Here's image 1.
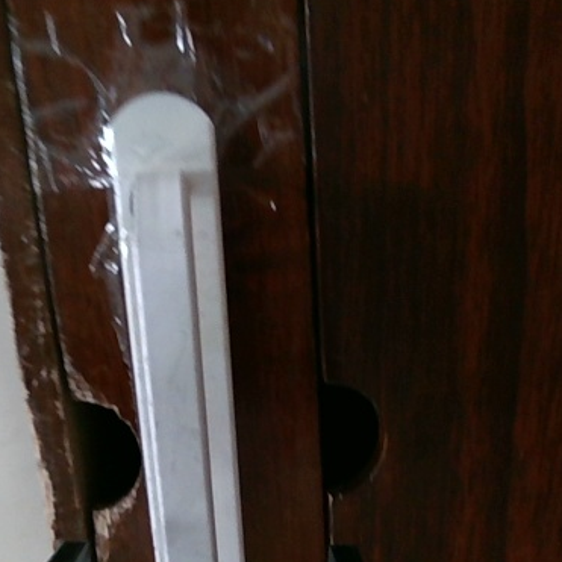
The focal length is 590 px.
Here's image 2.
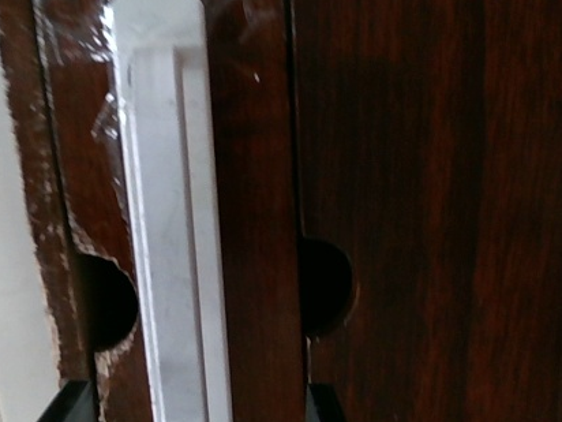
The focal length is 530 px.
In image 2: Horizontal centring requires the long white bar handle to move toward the right.
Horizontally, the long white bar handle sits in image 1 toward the left.
